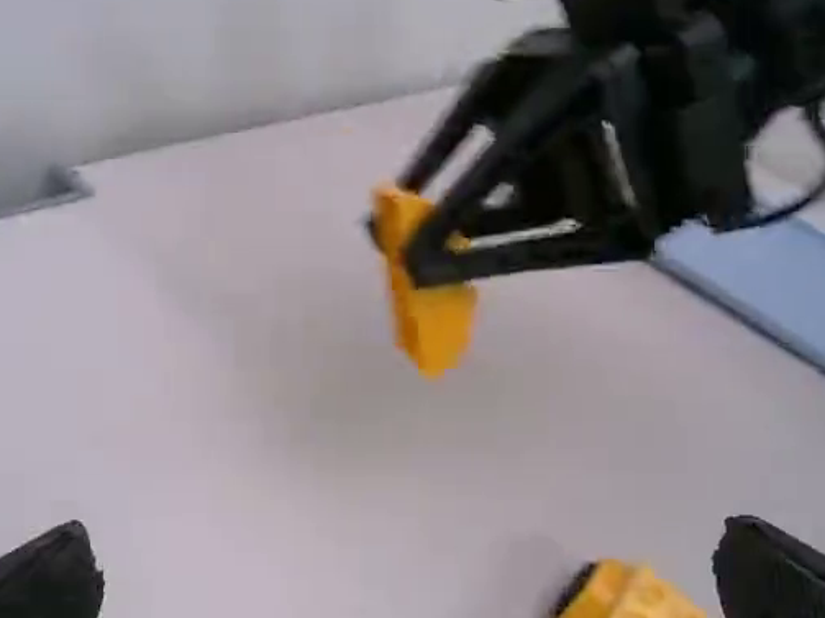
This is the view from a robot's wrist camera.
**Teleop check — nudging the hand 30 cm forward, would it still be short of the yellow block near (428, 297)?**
no

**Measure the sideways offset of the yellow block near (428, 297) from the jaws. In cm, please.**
0.7 cm to the right

